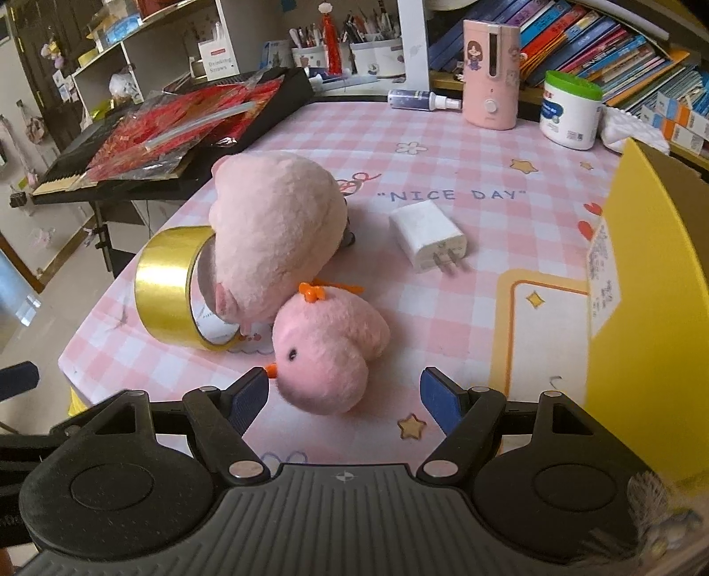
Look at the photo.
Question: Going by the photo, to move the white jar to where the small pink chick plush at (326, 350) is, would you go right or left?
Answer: left

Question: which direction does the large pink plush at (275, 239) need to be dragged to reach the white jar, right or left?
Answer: right

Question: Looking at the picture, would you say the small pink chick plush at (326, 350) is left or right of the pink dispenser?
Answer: left

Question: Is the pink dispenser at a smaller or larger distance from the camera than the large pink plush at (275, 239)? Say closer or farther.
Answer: farther

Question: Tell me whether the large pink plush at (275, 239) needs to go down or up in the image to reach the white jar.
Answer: up

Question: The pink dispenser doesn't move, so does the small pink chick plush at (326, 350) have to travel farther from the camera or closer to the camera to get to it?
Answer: farther

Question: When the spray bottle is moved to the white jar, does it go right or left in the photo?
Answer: right

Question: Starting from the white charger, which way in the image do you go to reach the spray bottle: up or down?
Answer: up

